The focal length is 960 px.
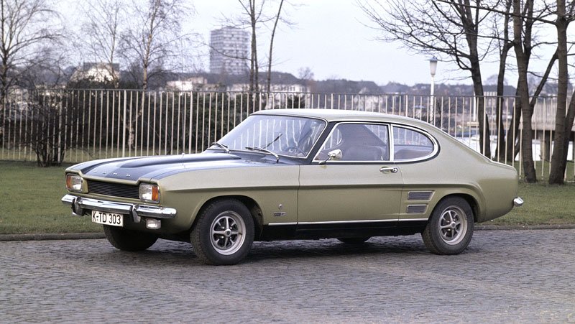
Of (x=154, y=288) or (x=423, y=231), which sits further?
(x=423, y=231)

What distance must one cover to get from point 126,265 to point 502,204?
462 cm

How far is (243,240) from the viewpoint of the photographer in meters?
9.46

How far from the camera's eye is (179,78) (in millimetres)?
45500

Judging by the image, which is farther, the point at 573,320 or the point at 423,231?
the point at 423,231

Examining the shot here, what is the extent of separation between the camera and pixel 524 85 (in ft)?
78.7

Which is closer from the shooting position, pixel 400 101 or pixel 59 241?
pixel 59 241

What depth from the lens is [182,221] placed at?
29.8 ft

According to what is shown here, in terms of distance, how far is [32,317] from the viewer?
670cm

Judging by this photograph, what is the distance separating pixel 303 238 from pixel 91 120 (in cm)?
1794

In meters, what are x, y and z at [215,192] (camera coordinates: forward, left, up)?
(9.21, 0.69, -0.30)

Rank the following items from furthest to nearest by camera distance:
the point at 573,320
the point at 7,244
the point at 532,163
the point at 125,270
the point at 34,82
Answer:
the point at 34,82 → the point at 532,163 → the point at 7,244 → the point at 125,270 → the point at 573,320

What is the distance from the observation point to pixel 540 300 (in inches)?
316

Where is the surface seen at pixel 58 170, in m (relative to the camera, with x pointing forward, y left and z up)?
(24.47, 5.82, -0.22)

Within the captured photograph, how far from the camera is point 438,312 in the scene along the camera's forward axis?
7.37 metres

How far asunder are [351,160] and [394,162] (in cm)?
59

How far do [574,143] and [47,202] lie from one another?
1717 cm

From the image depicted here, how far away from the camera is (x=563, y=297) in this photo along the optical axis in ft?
26.9

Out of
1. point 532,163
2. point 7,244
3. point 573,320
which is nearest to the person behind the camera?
point 573,320

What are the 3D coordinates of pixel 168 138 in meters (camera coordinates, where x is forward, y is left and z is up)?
(26.91, 3.33, 0.66)

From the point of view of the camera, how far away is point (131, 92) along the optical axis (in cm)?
2698

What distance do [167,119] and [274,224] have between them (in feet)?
56.1

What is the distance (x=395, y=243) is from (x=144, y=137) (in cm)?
1613
